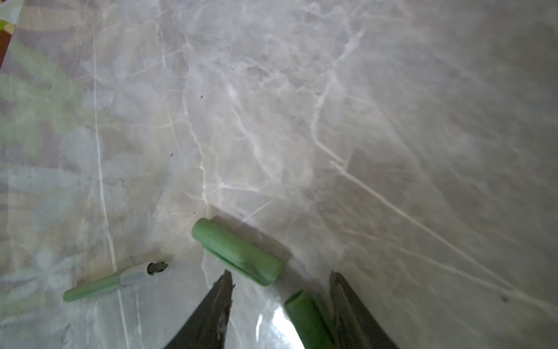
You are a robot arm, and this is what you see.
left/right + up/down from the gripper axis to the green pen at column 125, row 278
Shift 11.0 cm left and 3.9 cm down.
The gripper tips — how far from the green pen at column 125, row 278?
12.1 cm, roughly.
